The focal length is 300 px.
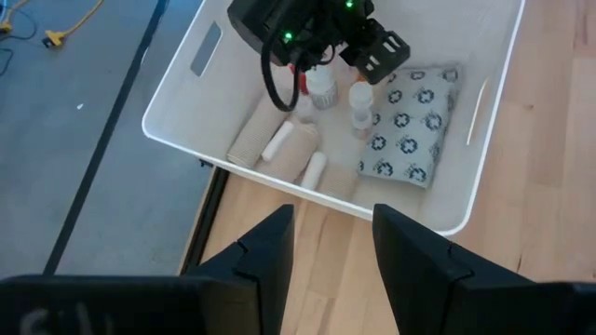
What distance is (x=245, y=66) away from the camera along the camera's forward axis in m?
0.501

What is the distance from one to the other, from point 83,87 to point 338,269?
2146mm

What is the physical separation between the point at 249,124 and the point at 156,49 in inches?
67.76

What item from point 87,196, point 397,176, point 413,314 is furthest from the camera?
point 87,196

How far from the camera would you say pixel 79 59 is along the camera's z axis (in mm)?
1981

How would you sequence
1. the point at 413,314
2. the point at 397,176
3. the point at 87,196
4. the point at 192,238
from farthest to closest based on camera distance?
the point at 87,196 > the point at 192,238 > the point at 397,176 > the point at 413,314

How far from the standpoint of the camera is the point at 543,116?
482 mm

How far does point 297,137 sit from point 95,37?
220.6cm

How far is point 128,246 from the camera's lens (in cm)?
155.0

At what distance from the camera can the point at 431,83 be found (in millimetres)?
420

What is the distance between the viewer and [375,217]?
106 mm

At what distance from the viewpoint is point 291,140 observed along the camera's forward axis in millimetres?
507

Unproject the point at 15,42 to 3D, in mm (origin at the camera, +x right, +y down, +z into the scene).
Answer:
(-2046, -921, 2145)

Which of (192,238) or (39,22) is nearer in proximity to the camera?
(192,238)

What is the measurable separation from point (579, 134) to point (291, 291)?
515mm

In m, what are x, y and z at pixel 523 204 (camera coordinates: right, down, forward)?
(0.339, 0.051, 0.453)

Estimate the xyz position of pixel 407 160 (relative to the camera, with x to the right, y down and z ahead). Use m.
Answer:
(0.150, -0.014, 0.422)

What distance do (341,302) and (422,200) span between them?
0.660 ft

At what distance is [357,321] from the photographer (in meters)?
0.452

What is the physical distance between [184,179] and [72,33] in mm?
1467

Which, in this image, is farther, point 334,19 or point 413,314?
point 334,19

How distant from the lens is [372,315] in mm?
450

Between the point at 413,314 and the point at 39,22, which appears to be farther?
the point at 39,22
